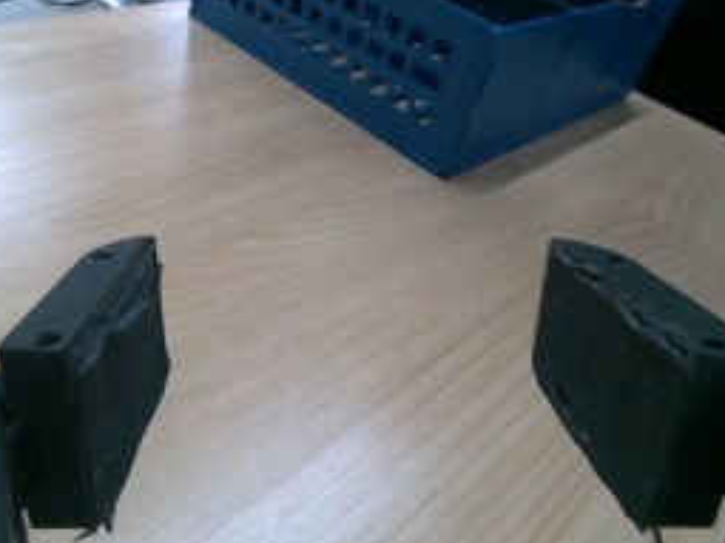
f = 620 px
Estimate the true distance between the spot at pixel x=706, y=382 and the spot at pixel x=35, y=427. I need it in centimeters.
8 cm
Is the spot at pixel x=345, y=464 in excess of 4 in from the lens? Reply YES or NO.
YES
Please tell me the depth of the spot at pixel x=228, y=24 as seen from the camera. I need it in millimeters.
446 mm
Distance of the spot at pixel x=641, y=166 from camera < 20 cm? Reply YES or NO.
NO
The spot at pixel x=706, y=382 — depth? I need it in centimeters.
7 cm
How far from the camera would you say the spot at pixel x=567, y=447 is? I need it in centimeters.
24 cm
